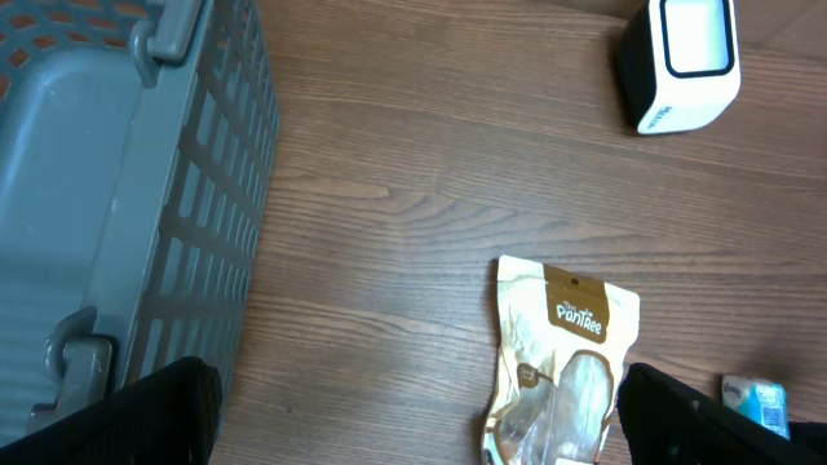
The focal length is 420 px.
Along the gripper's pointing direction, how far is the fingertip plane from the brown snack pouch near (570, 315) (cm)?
23.1 cm
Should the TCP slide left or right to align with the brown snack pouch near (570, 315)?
right
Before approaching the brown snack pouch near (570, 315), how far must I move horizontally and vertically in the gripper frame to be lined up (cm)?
right: 13.7 cm / down: 15.7 cm
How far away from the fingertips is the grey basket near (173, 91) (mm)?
144 mm
